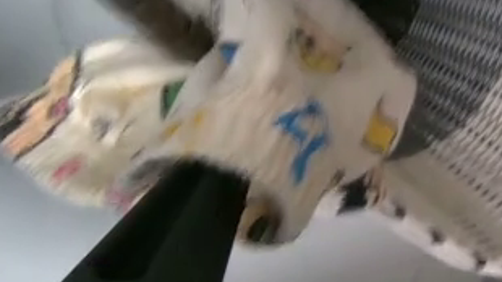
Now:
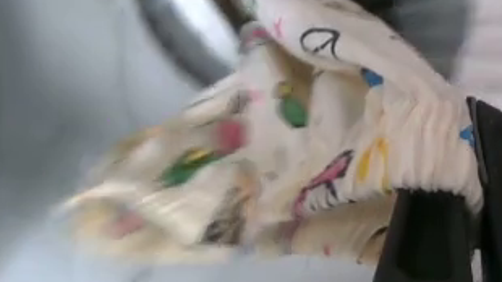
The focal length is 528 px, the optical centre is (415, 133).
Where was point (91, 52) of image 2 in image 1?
out of view
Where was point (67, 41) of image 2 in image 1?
out of view
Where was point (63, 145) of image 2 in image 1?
out of view
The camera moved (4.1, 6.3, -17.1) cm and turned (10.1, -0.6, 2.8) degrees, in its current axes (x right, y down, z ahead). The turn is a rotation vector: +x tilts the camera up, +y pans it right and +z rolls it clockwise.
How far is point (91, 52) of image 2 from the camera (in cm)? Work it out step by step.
In image 1: out of view, so can't triangulate
Depth ≈ 68.3 cm
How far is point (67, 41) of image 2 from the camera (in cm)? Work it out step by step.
In image 1: out of view, so can't triangulate
Depth ≈ 66.7 cm
